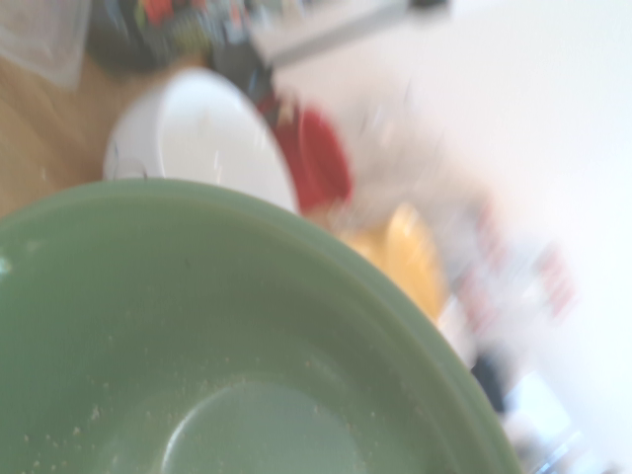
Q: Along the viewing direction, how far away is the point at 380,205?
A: 67.9 cm.
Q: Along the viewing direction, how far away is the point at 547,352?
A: 68.7 cm.
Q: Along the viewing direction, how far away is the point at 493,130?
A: 61.9 cm.
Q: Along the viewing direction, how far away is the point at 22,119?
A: 30.7 cm.
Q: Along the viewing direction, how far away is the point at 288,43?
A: 64.6 cm.
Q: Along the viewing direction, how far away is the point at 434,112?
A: 62.8 cm.
